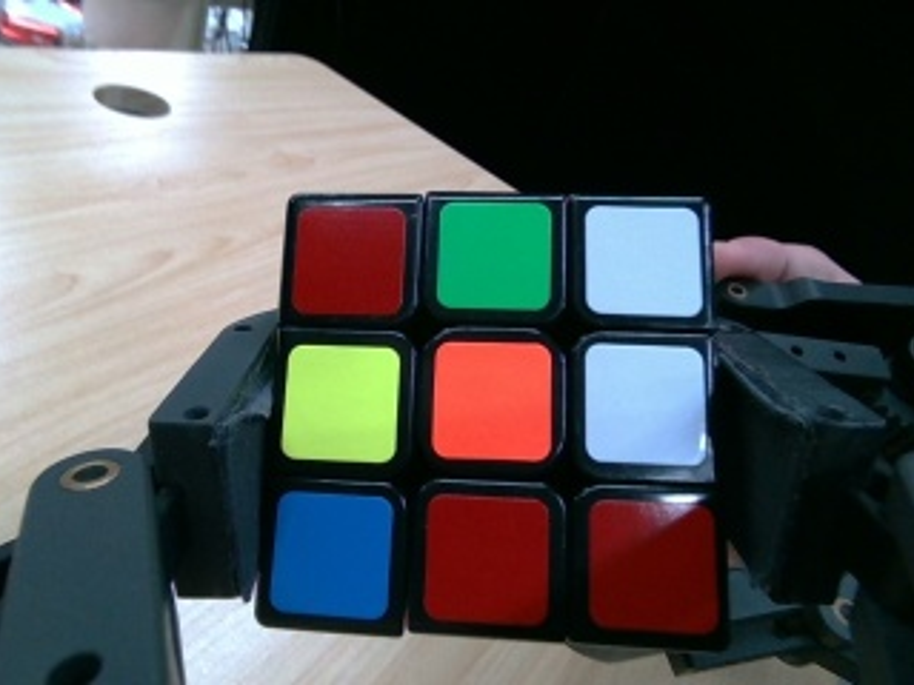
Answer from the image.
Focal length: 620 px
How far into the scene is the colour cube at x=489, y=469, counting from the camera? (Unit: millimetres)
Around 85 millimetres.
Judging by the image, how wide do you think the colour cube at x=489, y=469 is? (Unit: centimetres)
Just about 5.9 centimetres.
